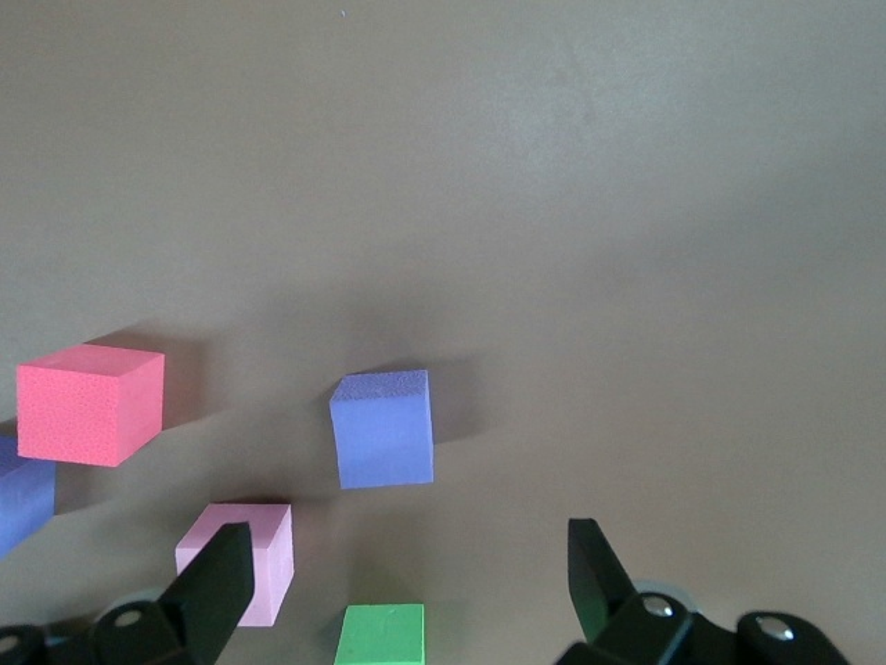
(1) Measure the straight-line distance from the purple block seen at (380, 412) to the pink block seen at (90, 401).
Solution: About 17.7cm, straight-line.
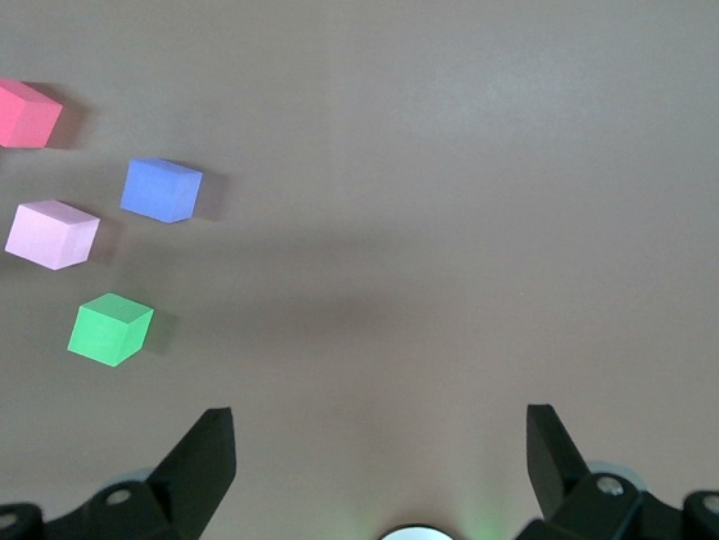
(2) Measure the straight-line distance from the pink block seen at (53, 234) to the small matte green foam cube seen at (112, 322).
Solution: About 12.2cm, straight-line.
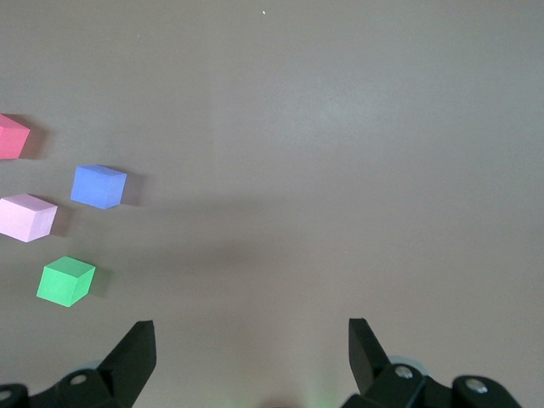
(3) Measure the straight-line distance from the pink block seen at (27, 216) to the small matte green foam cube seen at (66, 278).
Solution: About 12.5cm, straight-line.
